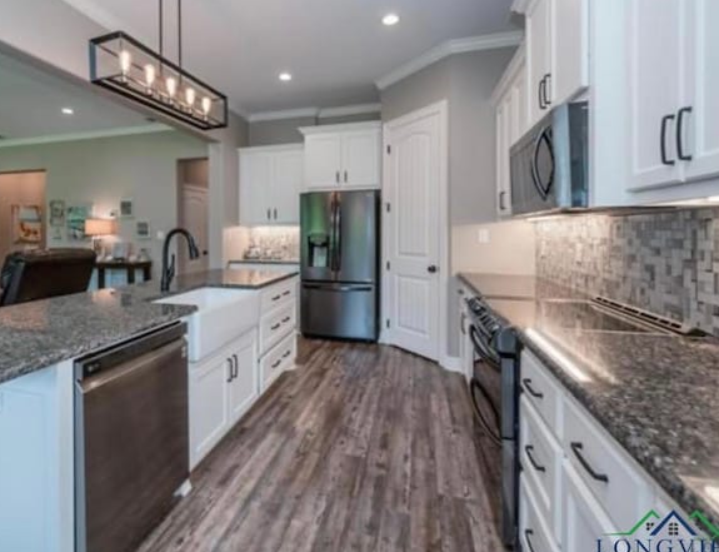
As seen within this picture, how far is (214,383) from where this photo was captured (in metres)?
2.09

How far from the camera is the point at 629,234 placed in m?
1.81

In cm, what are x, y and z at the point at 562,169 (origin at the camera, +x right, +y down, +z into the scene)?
(79, -41, 148)

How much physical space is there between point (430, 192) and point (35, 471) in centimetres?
331

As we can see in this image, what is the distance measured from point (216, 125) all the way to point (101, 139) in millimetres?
4528

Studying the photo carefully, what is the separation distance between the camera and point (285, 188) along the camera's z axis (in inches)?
200

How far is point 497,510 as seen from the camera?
1755mm

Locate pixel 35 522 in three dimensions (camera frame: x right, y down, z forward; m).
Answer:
(-1.00, 0.76, 1.19)

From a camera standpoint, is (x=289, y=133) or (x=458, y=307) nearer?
(x=458, y=307)

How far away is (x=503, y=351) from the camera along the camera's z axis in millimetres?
1426

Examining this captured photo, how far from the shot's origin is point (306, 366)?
11.8 ft

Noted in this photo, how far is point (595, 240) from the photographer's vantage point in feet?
7.05

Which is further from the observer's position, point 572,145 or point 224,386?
point 224,386

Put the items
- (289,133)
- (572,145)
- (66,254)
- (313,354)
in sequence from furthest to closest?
(289,133)
(313,354)
(66,254)
(572,145)

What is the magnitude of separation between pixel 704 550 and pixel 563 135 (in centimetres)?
133

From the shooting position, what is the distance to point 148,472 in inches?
58.9

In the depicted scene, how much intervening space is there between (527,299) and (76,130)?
703cm

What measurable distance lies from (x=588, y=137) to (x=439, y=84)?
249 centimetres

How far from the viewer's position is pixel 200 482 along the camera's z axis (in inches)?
75.2

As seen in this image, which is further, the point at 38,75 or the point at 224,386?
the point at 38,75

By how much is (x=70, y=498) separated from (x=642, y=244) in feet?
7.71

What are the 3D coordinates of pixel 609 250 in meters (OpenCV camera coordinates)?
(1.30, -0.13, 2.00)

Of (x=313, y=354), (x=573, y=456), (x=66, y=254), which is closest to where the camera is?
(x=573, y=456)
